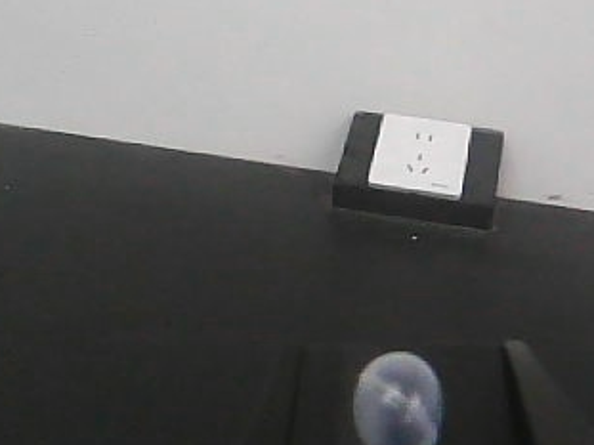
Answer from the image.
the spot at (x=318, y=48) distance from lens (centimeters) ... 88.9
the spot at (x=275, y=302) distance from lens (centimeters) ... 68.2
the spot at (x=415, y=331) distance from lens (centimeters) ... 65.7
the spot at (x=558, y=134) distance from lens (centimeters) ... 86.5
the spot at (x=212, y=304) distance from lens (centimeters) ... 67.4
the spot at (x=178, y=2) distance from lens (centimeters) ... 90.4
